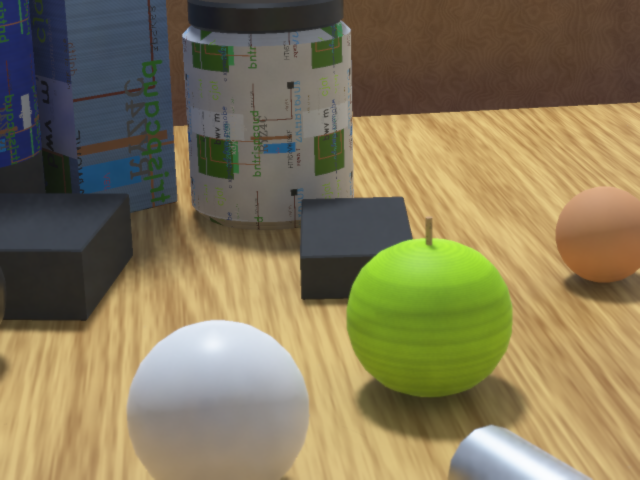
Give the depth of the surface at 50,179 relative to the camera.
74.8 cm
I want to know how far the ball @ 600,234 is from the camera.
59.9 cm
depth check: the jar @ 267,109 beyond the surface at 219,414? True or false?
True
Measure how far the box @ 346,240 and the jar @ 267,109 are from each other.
9.8 cm
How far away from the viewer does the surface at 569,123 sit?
92.6 cm
